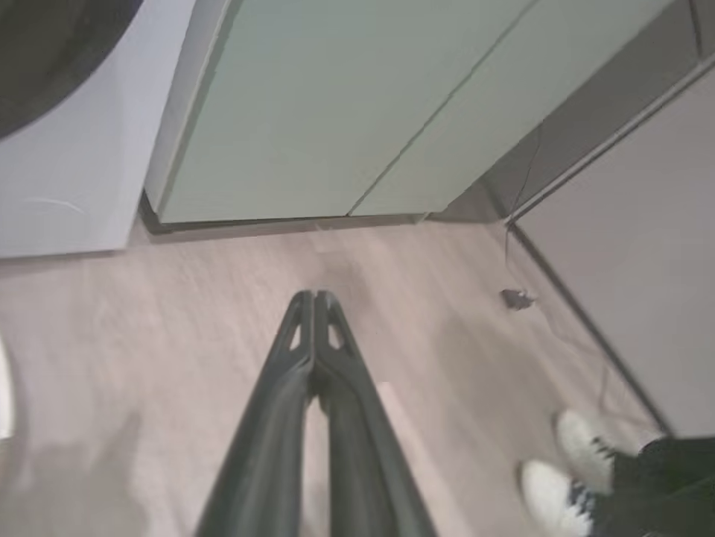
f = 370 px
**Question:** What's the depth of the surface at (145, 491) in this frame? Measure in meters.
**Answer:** 0.424 m

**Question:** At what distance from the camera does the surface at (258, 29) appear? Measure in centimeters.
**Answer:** 32.5 cm

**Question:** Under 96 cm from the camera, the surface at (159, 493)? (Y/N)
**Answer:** Y

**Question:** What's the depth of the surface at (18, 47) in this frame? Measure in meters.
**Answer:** 0.210 m

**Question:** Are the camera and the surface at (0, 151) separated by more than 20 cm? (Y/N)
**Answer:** Y

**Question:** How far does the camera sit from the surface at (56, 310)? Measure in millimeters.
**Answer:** 456 mm

